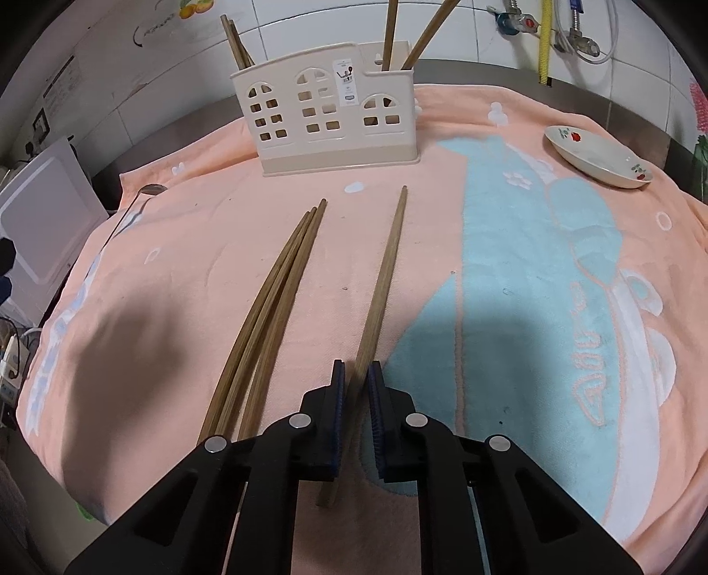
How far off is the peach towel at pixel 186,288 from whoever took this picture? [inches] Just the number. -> 7.6
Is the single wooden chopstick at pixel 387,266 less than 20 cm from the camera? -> Yes.
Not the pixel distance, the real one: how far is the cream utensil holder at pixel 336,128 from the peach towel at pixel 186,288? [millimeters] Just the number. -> 213
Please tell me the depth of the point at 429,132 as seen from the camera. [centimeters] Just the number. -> 33.1
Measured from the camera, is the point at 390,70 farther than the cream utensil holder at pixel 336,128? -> No.
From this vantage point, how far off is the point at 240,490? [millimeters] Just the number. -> 60
